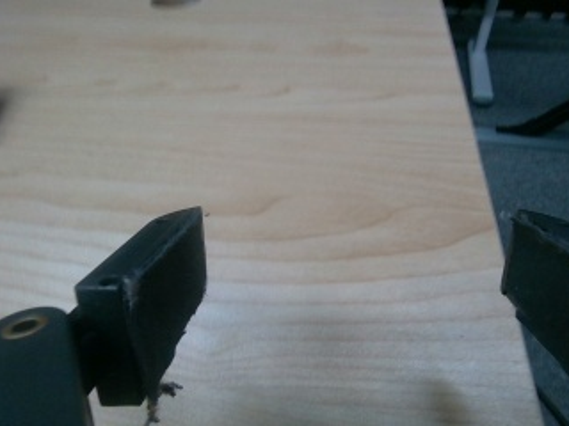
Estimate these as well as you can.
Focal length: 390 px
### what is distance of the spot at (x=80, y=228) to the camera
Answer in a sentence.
From the viewpoint of this photo, the spot at (x=80, y=228) is 175mm away.

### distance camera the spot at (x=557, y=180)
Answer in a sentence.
In this image, the depth of the spot at (x=557, y=180) is roughly 915mm.

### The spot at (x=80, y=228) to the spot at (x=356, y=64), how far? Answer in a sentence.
Taking depth into account, the spot at (x=80, y=228) and the spot at (x=356, y=64) are 198mm apart.

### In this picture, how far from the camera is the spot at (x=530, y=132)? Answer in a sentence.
Seen from the camera, the spot at (x=530, y=132) lies at a depth of 1014mm.

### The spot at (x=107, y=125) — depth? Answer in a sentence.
The distance from the camera to the spot at (x=107, y=125) comes out to 231mm.

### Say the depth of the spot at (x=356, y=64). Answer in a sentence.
The range from the camera to the spot at (x=356, y=64) is 264mm.

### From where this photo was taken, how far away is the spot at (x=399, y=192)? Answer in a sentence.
Along the camera's viewing axis, the spot at (x=399, y=192) is 175mm out.

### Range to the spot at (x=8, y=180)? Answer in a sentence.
From the viewpoint of this photo, the spot at (x=8, y=180) is 202mm away.

